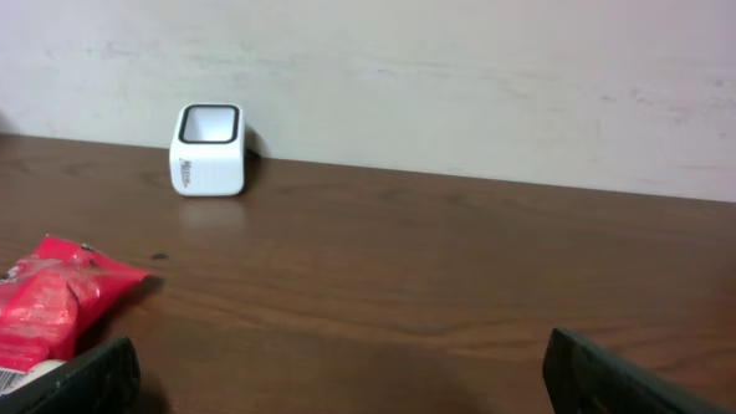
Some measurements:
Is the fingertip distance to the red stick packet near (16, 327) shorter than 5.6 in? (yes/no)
No.
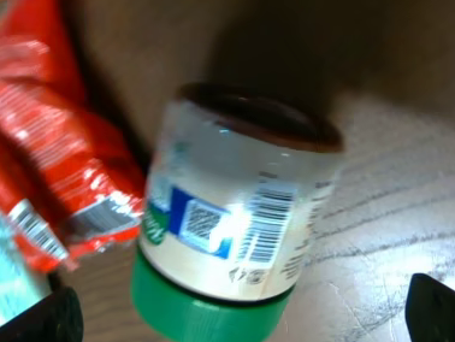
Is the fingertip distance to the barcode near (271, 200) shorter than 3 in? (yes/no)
Yes.
